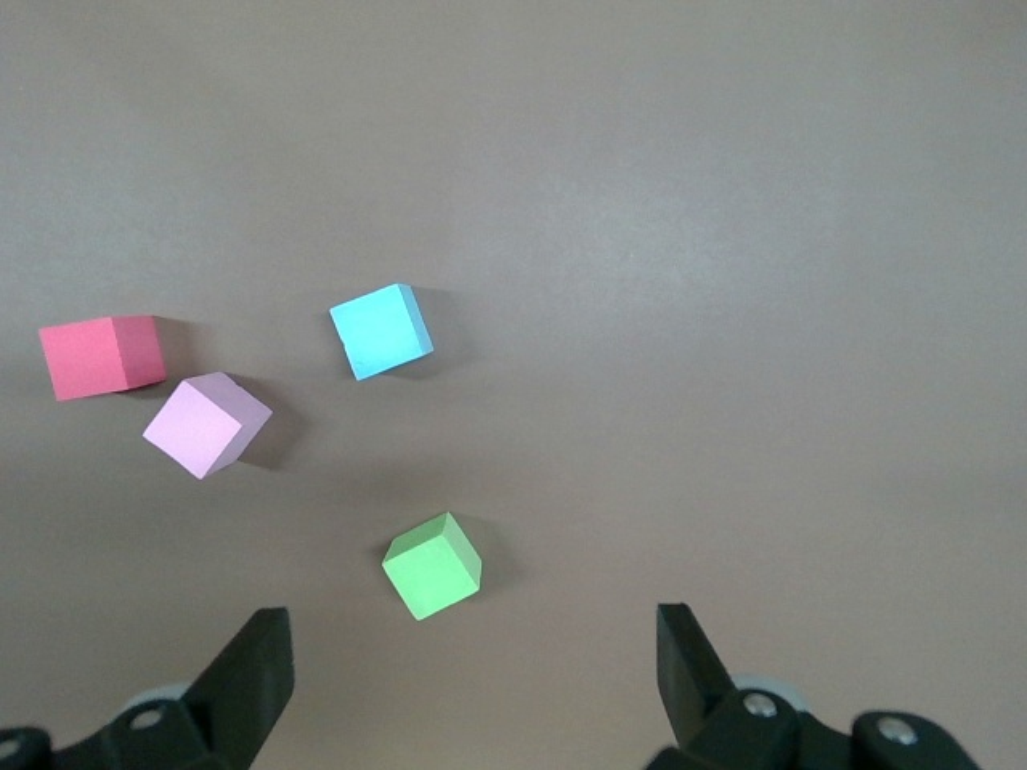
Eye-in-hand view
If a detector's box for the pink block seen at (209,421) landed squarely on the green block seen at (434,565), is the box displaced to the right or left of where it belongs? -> Right
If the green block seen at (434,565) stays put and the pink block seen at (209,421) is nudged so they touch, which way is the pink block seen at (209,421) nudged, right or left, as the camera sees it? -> Right
